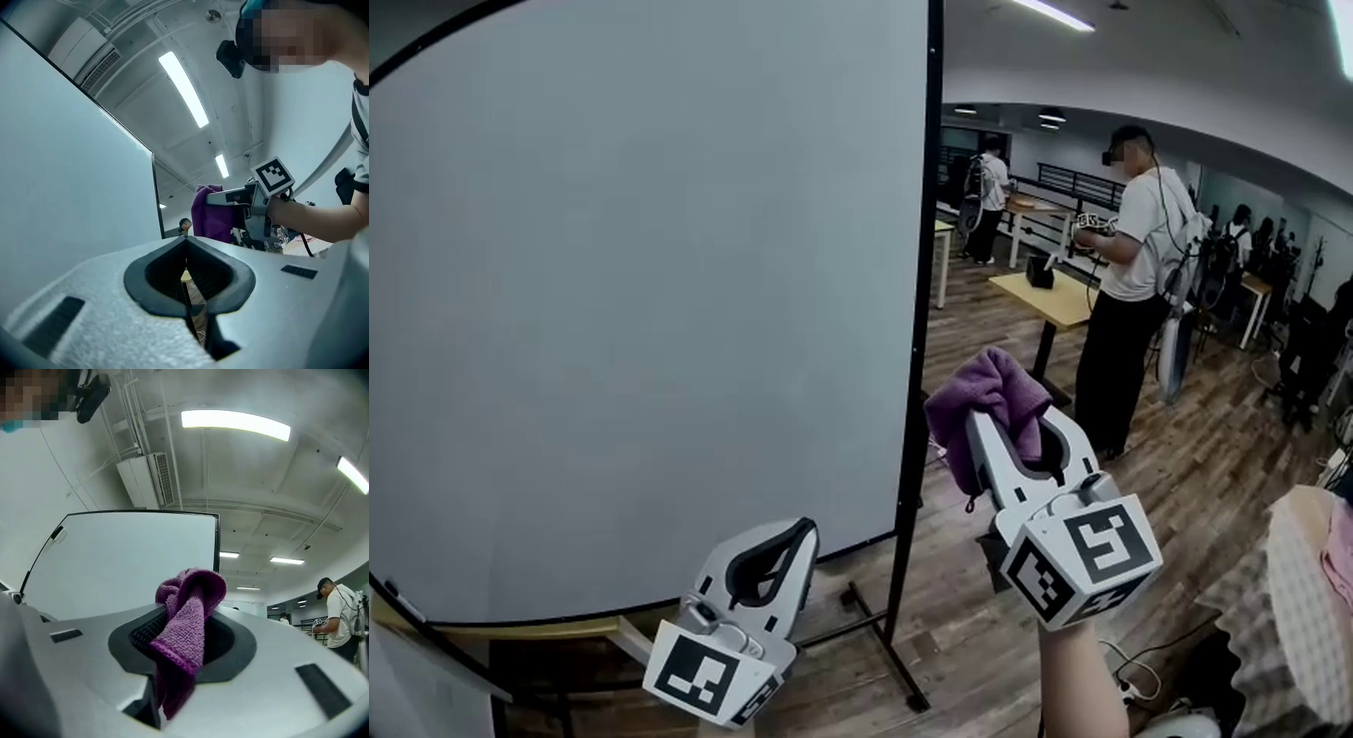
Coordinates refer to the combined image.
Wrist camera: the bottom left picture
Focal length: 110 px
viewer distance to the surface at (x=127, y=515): 20 inches
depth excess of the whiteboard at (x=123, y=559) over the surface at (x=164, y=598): 11 inches
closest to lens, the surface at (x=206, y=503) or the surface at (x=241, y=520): the surface at (x=206, y=503)
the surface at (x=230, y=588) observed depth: 208 inches
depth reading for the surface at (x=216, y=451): 52 inches
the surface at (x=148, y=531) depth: 17 inches
